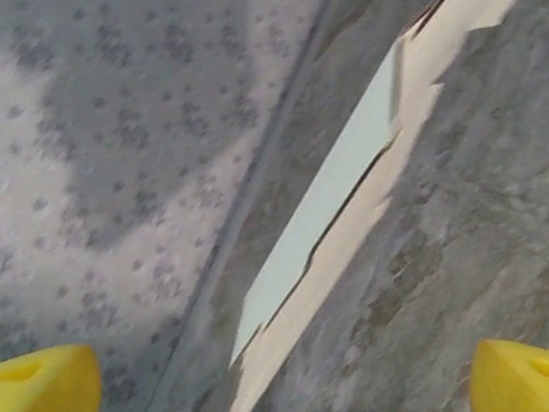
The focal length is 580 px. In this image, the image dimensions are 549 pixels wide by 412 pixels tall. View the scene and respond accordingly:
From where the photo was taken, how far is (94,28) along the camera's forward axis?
0.560 metres

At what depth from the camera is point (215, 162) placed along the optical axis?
2.272 feet

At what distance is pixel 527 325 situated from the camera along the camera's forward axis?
44.7 centimetres

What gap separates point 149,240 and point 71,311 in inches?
4.29

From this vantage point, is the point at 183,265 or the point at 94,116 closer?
the point at 94,116

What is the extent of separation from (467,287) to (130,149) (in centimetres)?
35.5

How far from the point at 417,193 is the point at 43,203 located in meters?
0.354

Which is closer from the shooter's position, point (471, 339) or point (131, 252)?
point (471, 339)

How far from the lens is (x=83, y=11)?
549mm

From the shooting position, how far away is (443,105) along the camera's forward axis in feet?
1.960

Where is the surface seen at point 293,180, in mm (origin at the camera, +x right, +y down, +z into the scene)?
(22, -31, 668)

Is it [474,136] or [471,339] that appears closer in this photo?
[471,339]

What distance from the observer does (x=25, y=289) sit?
52.9 cm

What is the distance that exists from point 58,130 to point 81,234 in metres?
0.104

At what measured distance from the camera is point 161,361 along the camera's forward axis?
2.132 ft

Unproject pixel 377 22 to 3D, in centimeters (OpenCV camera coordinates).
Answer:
(13.2, -23.5, 72.4)

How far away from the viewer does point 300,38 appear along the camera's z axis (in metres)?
0.799

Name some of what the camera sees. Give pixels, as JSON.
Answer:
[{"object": "paper box", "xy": [362, 189]}]
